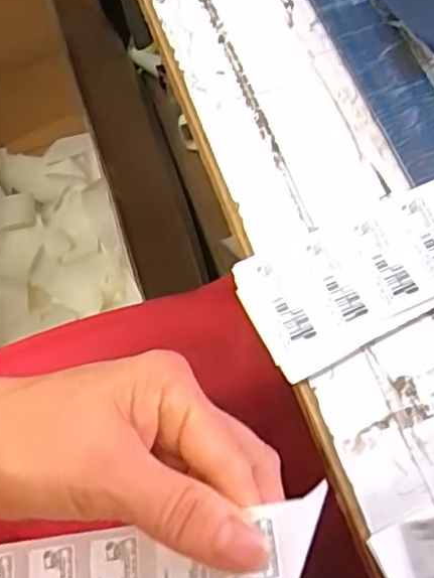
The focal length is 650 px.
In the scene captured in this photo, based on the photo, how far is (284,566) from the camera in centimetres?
22.8

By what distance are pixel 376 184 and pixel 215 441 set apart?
0.534 ft

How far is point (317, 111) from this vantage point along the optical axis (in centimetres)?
35.2

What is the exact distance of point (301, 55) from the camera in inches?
14.30

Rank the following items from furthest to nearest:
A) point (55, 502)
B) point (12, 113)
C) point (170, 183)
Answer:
point (12, 113)
point (170, 183)
point (55, 502)

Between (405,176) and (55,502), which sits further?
(405,176)

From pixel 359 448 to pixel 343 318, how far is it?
56 millimetres

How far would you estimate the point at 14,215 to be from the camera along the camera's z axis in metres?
1.087

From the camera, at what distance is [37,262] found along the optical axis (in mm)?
1085

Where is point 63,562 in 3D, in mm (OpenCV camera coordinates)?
(-55, 98, 254)

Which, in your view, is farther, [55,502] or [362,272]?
[362,272]

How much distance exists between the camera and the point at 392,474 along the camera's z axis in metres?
0.291

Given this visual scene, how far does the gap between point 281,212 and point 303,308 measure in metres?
0.055

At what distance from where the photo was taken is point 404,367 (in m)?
0.305

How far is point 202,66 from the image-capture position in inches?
14.44

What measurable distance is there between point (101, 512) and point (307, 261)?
0.477ft

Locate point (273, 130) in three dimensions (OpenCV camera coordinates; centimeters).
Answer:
(3.1, -8.7, 35.2)

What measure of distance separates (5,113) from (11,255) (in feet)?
0.828

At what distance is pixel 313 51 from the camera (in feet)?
1.193

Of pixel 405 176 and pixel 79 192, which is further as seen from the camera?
pixel 79 192

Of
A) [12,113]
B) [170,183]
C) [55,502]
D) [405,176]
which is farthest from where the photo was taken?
[12,113]

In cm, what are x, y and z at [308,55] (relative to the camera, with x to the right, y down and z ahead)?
(5.3, -13.4, 36.3)

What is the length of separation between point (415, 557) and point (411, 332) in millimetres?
108
